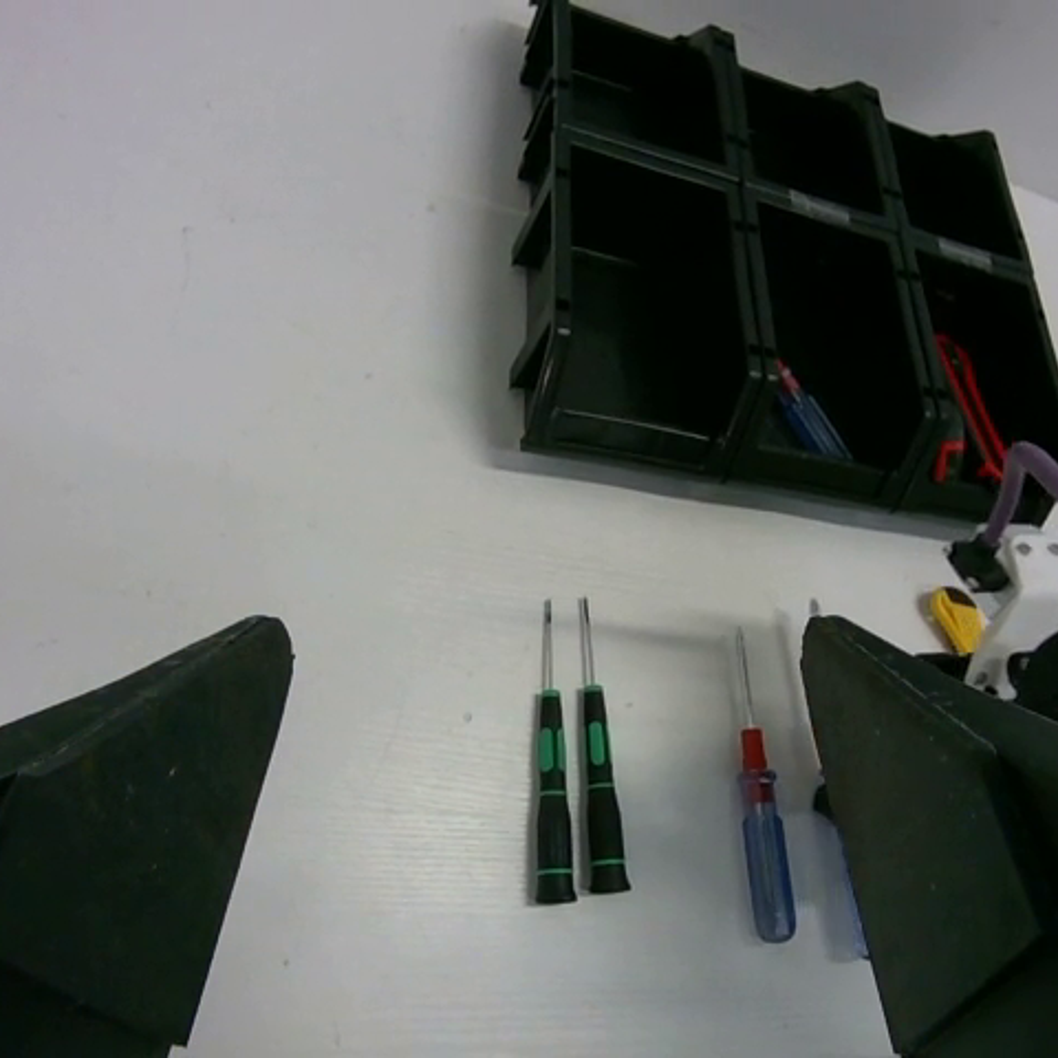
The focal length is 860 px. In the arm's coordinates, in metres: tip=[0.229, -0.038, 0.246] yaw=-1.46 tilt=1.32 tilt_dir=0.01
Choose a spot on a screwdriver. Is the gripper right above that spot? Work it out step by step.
Screwdriver: at (602, 805)
Going straight down, the gripper lands at: (349, 806)
Offset right in the picture ≈ 0.115 m
Offset up in the picture ≈ 0.003 m
Picture right, in the arm's axes = (cos(yaw), sin(yaw)) = (cos(-1.46), sin(-1.46)) = (0.111, -0.994)
Picture up, in the arm's axes = (-sin(yaw), cos(yaw)) = (0.994, 0.111)
Move = offset right * picture right + offset up * picture up = 0.115 * (0.111, -0.994) + 0.003 * (0.994, 0.111) = (0.016, -0.114) m
New position = tip + move = (0.229, -0.038) + (0.016, -0.114) = (0.245, -0.152) m
Distance to move = sqrt(0.016^2 + (-0.114)^2) = 0.115 m
Lined up (within 0.02 m)? 0.115 >= 0.02, so no
